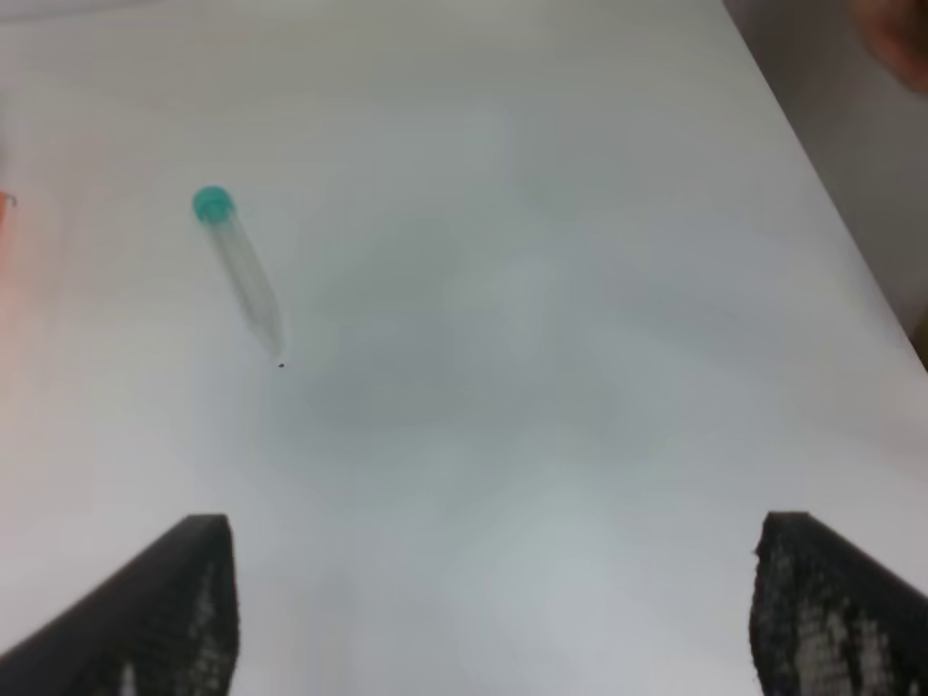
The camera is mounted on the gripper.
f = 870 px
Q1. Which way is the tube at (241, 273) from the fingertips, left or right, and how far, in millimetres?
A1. left: 124

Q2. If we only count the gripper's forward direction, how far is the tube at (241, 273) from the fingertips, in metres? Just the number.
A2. 0.365

